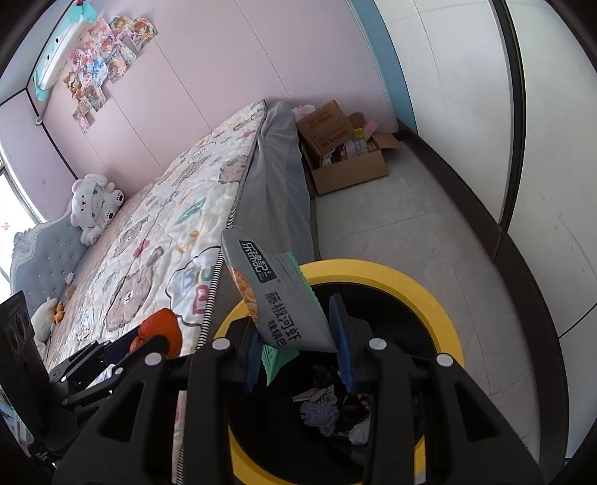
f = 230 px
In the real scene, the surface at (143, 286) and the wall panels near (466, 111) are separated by ninety-six centimetres, point to point.
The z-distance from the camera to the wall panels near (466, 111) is forty-eight centimetres.
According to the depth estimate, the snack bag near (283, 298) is ten centimetres from the camera.
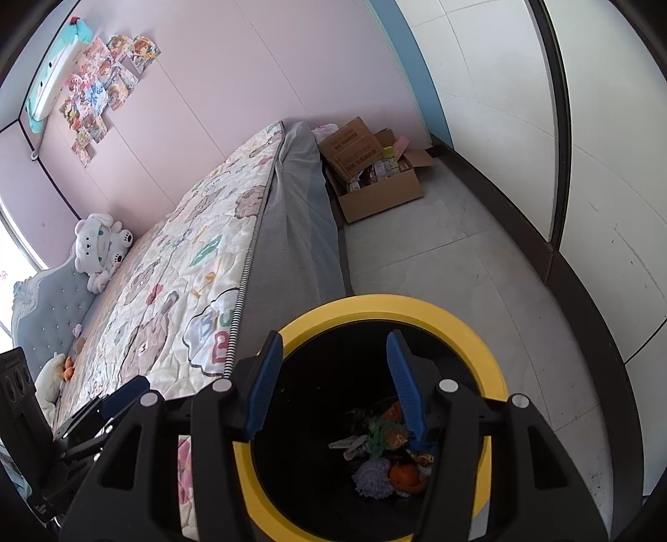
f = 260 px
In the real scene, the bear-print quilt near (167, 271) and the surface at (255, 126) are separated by one hundred twelve centimetres, point to point.
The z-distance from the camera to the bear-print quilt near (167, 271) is sixty-one centimetres.
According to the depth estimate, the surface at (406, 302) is twenty-five centimetres from the camera.
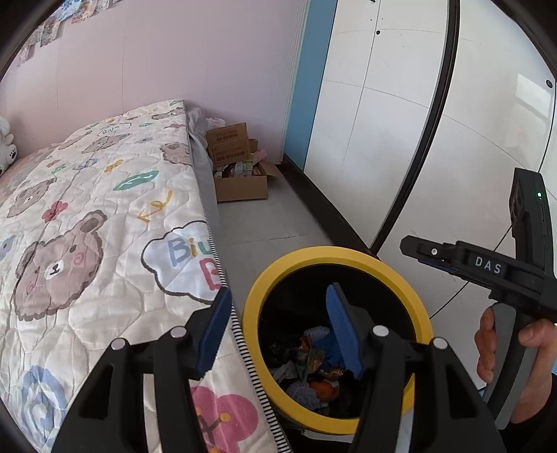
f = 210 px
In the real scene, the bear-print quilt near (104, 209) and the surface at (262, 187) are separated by one hundred fifteen centimetres, point to point.
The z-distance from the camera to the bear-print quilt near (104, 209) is twenty-nine centimetres.
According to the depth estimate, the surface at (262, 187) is one hundred thirty-nine centimetres from the camera.
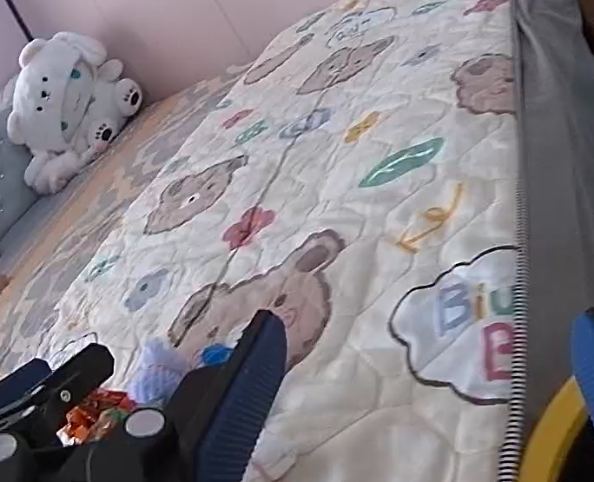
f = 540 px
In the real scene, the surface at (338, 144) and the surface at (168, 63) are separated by one hundred sixty-five centimetres, point to point.
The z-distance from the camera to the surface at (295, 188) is seventy-two centimetres.
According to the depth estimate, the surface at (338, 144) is seventy-six centimetres from the camera.
